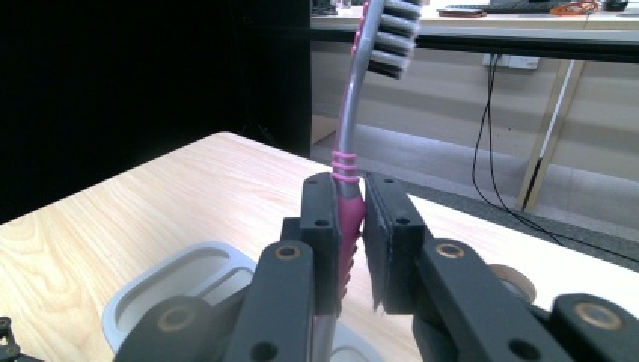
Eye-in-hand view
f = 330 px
[request] What's the z-distance of the white holder cup seen at x=162, y=288 from the camera in inches?
[reply] ~7.7 in
[request] Looking at this photo, what's the depth of the spot at pixel x=181, y=267 in inches?
[reply] ~8.1 in
[request] distance from camera to the spot at pixel x=546, y=252 in inches?
[reply] ~13.1 in
